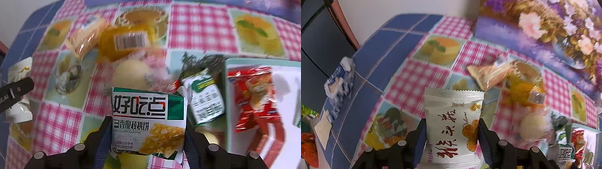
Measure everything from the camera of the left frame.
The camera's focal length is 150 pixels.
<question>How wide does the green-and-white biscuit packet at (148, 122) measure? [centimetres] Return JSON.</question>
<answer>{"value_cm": 5.5}</answer>
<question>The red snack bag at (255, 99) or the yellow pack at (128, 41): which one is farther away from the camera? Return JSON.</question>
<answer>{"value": "yellow pack"}</answer>
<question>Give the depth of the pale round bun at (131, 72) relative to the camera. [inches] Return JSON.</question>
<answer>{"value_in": 7.2}</answer>
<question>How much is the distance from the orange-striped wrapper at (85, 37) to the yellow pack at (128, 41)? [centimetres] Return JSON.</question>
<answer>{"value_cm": 9.7}</answer>
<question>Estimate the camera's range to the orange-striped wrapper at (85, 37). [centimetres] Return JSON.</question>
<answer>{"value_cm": 24.4}</answer>
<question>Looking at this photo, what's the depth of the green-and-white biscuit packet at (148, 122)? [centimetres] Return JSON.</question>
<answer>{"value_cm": 10.3}</answer>
